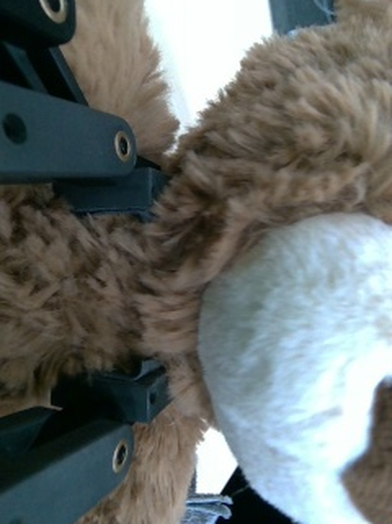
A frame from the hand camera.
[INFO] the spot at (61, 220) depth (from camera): 8.0cm
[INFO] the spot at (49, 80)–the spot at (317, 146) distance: 5.3cm
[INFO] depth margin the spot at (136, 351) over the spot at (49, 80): 2.1cm
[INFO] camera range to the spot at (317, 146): 7.0cm
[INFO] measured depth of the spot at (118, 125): 7.1cm
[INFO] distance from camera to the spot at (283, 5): 141.0cm
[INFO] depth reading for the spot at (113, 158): 6.9cm
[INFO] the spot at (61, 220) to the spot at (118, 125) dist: 2.5cm
